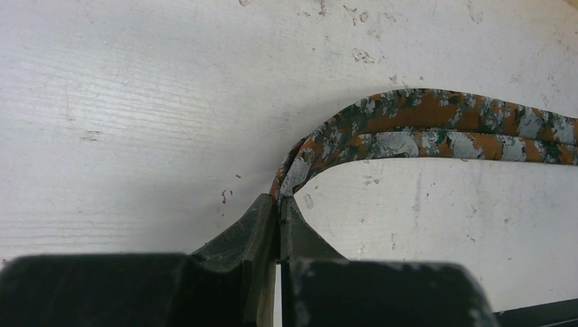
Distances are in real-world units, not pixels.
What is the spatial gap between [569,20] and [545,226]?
0.255 meters

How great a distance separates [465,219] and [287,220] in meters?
0.261

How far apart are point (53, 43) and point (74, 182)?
7.5cm

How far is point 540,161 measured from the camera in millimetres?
342

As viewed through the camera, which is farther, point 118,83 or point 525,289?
point 525,289

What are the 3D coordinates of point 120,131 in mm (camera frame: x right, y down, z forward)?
(-97, -18, 175)

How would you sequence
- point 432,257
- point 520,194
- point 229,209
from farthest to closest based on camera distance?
point 520,194 > point 432,257 > point 229,209

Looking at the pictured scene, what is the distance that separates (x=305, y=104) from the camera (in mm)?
224

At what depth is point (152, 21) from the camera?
7.15 inches

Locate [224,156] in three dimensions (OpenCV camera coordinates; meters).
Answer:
(-0.042, -0.005, 0.200)

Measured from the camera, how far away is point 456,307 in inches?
1.17

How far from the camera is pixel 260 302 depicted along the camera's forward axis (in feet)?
0.281

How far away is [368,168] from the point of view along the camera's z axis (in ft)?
0.816

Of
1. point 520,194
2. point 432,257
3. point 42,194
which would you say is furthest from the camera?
point 520,194

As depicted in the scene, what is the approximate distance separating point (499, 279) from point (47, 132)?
0.413 m

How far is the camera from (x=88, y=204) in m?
0.168

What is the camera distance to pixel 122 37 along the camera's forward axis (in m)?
0.175

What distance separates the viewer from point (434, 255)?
281 millimetres

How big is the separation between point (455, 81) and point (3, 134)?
339mm

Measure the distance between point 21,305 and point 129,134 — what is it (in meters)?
0.163

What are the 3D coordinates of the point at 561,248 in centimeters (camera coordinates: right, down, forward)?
(33.7, 10.5, 37.4)

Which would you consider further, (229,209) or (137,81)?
(229,209)

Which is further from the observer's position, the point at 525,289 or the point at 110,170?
the point at 525,289
